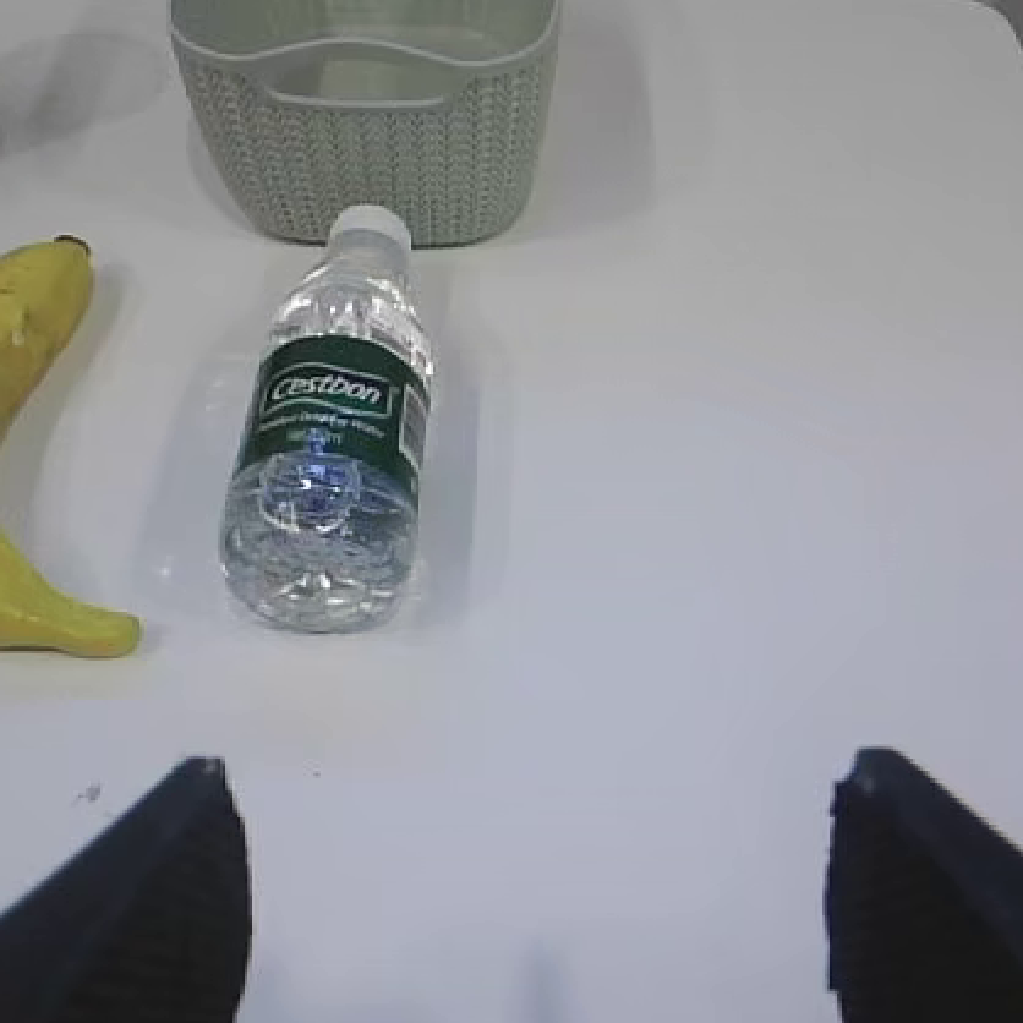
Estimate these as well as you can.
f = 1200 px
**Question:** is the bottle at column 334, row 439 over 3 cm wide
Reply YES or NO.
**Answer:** YES.

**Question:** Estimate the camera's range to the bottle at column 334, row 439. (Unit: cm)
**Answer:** 37.1

